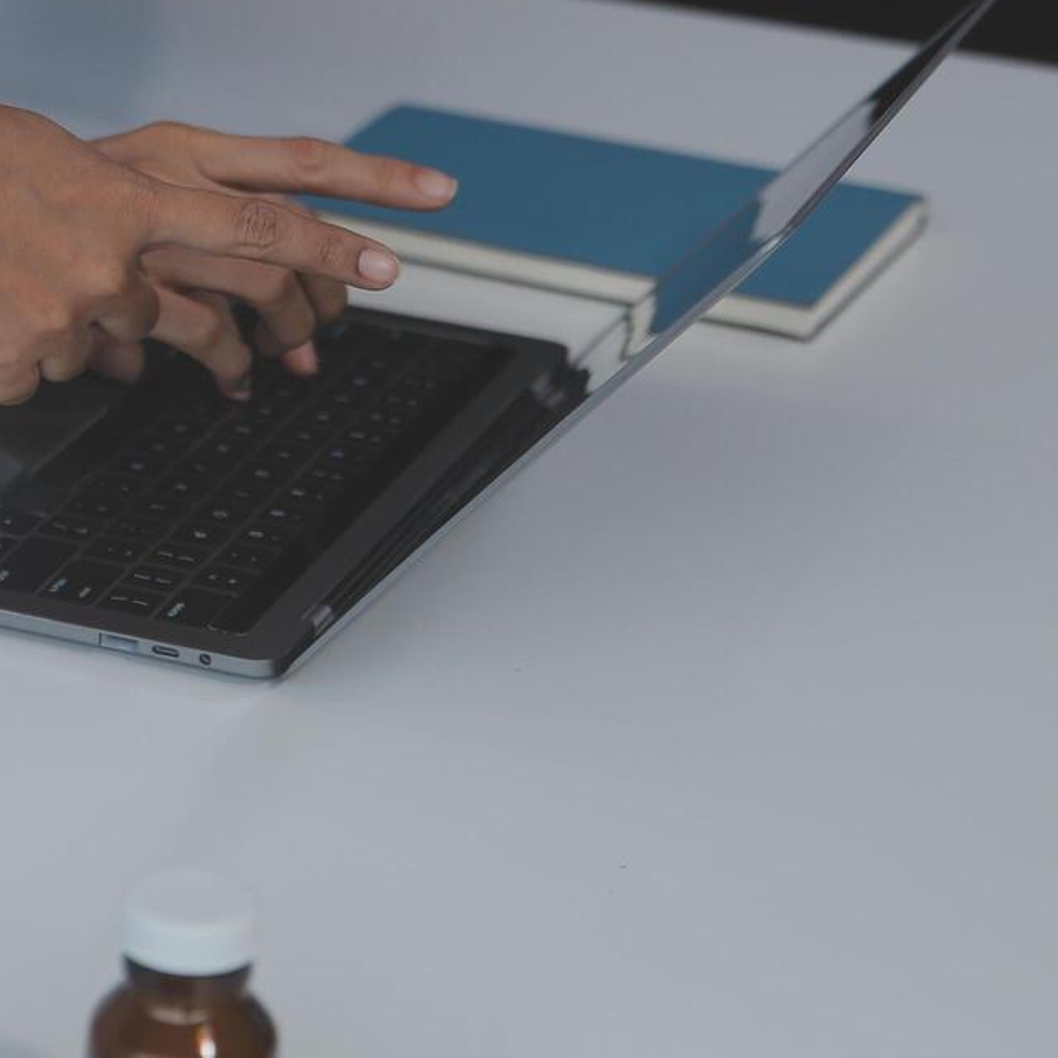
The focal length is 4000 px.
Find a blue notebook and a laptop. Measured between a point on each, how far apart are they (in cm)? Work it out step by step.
Blue notebook: pixel (619, 217), depth: about 136.3 cm
Laptop: pixel (205, 462), depth: about 117.5 cm
Difference across the image: about 16.2 cm
Depth difference = 136.3 - 117.5 = 18.8 cm
Total distance = sqrt(difference across the image^2 + depth difference^2) = sqrt(16.2^2 + 18.8^2) = 24.8 cm
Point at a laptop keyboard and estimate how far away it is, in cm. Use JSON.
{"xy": [220, 483], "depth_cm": 115.9}
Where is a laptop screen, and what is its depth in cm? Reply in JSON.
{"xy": [759, 223], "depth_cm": 119.7}
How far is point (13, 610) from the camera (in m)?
1.095
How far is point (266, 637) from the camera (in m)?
1.073
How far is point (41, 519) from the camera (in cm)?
114.1
